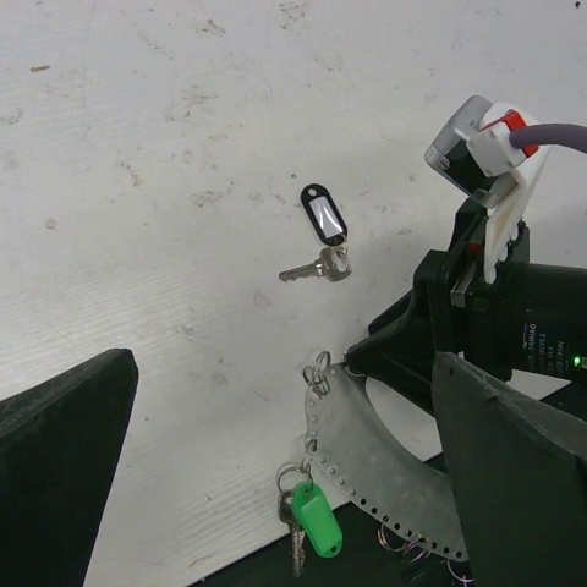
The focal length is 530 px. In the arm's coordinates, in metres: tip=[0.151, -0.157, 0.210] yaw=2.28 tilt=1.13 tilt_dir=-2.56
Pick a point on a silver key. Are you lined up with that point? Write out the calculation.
Silver key: pixel (330, 265)
Going straight down, the gripper lands at: (211, 393)
Gap right in the picture ≈ 0.080 m
Gap up in the picture ≈ 0.091 m
Picture right, in the arm's axes = (cos(yaw), sin(yaw)) = (cos(2.28), sin(2.28)) = (-0.651, 0.759)
Picture up, in the arm's axes = (-sin(yaw), cos(yaw)) = (-0.759, -0.651)
Move = gap right × picture right + gap up × picture up = 0.080 × (-0.651, 0.759) + 0.091 × (-0.759, -0.651) = (-0.121, 0.001) m
New position = tip + move = (0.151, -0.157) + (-0.121, 0.001) = (0.030, -0.156) m
Distance to move = √((-0.121)² + 0.001²) = 0.121 m
Lined up (within 0.02 m)? 0.121 ≥ 0.02, so no
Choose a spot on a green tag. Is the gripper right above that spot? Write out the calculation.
Green tag: pixel (312, 510)
Going straight down, the gripper lands at: (211, 393)
Gap right in the picture ≈ 0.067 m
Gap up in the picture ≈ -0.072 m
Picture right, in the arm's axes = (cos(yaw), sin(yaw)) = (cos(2.28), sin(2.28)) = (-0.651, 0.759)
Picture up, in the arm's axes = (-sin(yaw), cos(yaw)) = (-0.759, -0.651)
Move = gap right × picture right + gap up × picture up = 0.067 × (-0.651, 0.759) + (-0.072) × (-0.759, -0.651) = (0.011, 0.098) m
New position = tip + move = (0.151, -0.157) + (0.011, 0.098) = (0.162, -0.059) m
Distance to move = √(0.011² + 0.098²) = 0.099 m
Lined up (within 0.02 m)? 0.099 ≥ 0.02, so no
